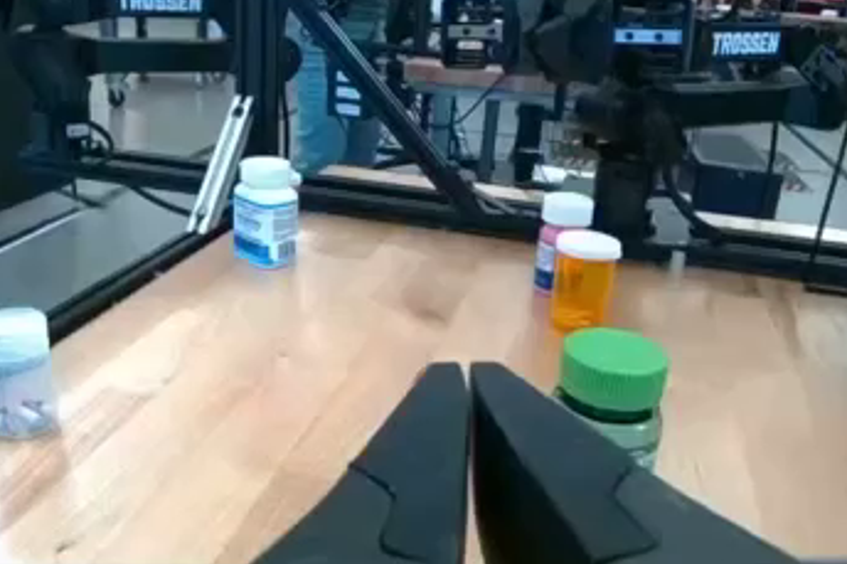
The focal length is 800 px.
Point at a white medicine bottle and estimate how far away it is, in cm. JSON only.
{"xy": [267, 190], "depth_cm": 64.3}
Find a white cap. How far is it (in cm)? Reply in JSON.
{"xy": [567, 208], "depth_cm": 61.7}
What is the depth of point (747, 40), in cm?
54.9
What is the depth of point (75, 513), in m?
0.361
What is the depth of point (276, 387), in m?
0.479
